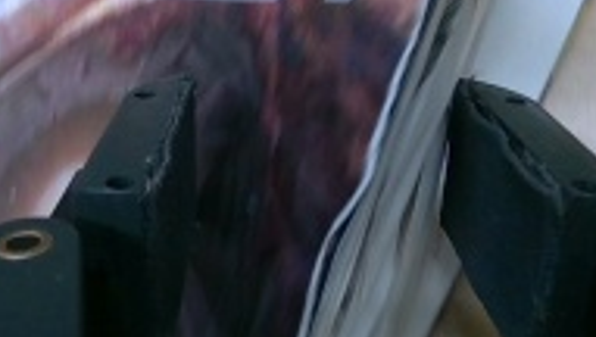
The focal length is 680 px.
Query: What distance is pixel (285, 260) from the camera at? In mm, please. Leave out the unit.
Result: 93
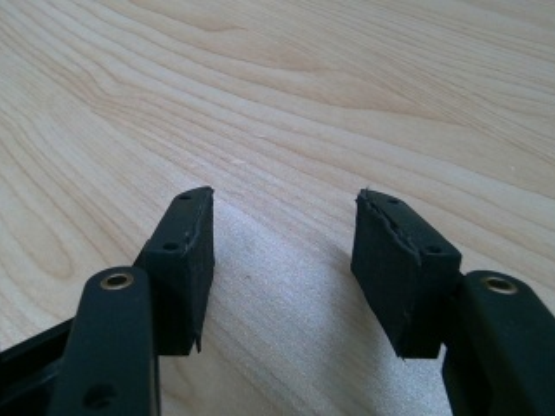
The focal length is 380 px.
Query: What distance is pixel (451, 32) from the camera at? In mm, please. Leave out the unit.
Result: 189
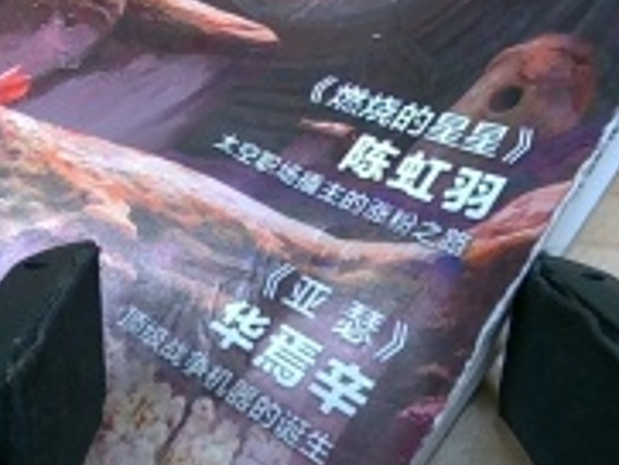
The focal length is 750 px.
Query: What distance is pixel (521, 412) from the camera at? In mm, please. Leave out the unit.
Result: 91
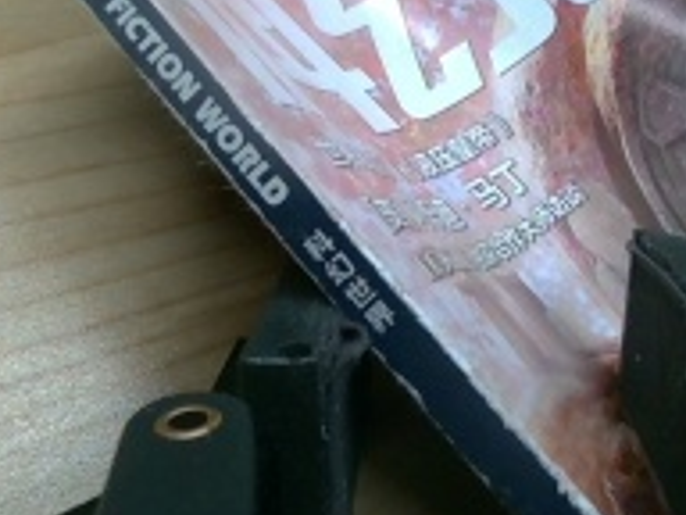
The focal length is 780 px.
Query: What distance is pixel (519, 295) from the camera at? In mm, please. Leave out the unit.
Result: 100
